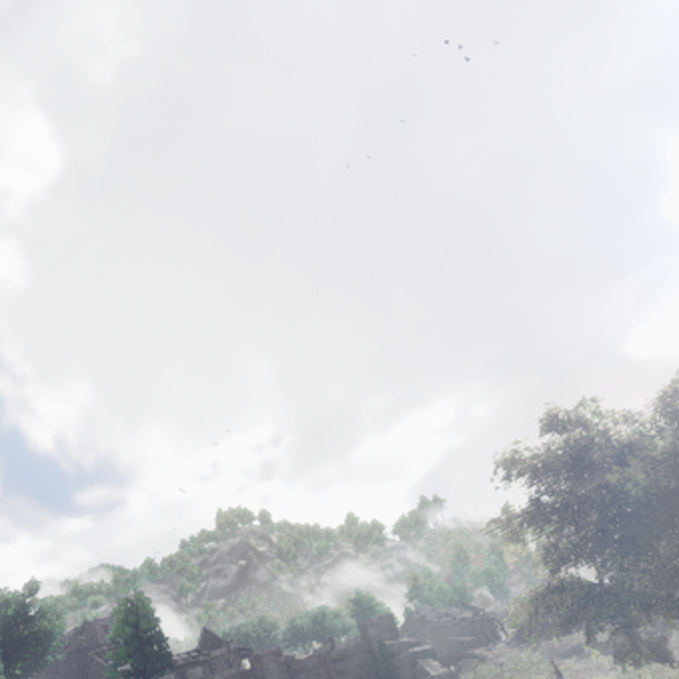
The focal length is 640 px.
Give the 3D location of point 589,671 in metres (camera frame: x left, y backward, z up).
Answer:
(-9.92, -27.10, -14.10)

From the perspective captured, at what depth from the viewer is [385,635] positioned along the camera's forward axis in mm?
26293

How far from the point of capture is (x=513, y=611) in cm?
1938

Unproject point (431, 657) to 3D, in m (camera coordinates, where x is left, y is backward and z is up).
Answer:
(-3.01, -22.18, -11.47)

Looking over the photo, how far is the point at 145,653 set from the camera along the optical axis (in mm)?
38165

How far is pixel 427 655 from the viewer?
2218 centimetres

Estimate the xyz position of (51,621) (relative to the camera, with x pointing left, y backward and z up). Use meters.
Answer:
(26.14, -51.86, -26.18)

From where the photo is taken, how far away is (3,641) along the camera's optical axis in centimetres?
4960

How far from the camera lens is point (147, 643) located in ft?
126

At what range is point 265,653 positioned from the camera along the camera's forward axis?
80.8 feet

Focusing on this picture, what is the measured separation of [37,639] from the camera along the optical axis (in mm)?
50612

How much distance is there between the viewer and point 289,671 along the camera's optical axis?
984 inches
